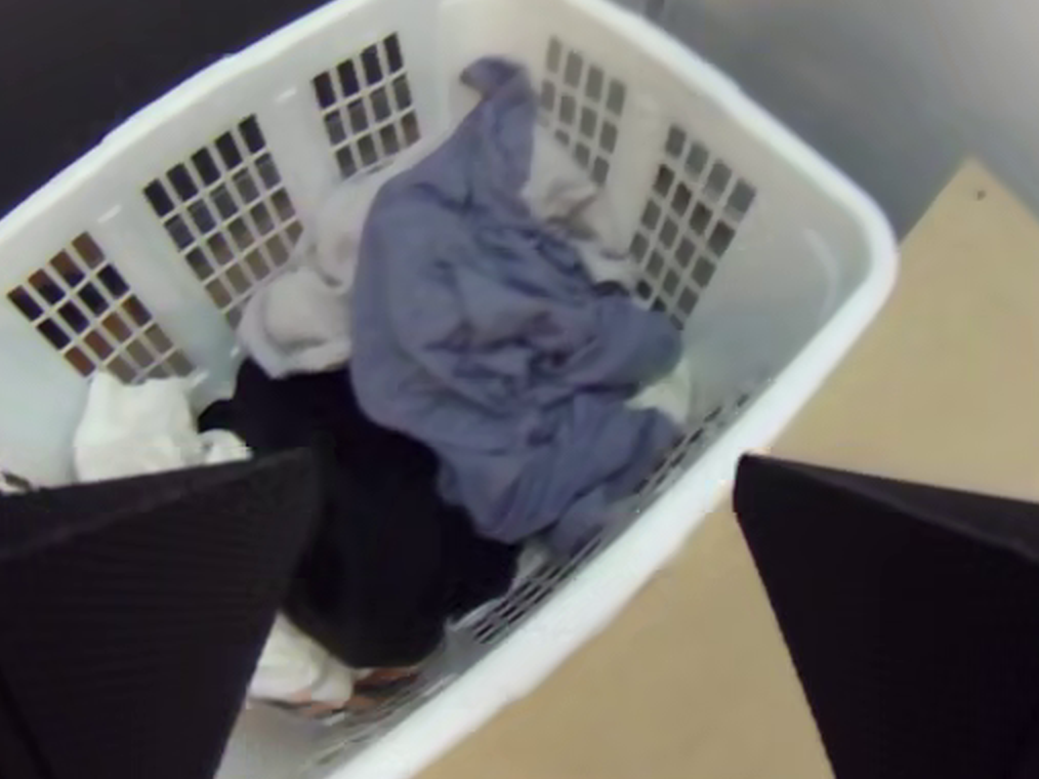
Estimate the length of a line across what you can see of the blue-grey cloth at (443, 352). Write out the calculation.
Physical size ≈ 18.9 cm
Edges: (359, 402), (585, 269)
Apparent size = √((585 − 359)² + (402 − 269)²) = 262 px
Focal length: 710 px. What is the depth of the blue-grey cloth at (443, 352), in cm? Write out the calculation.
Distance from the camera = focal length × physical size ÷ apparent size = 710 × 18.9 ÷ 262 = 51.2 cm
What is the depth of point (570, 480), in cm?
45.6
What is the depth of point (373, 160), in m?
0.575
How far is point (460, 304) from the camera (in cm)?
46.4
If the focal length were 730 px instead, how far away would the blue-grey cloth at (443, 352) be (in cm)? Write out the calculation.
Distance from the camera = focal length × physical size ÷ apparent size = 730 × 18.9 ÷ 262 = 52.7 cm
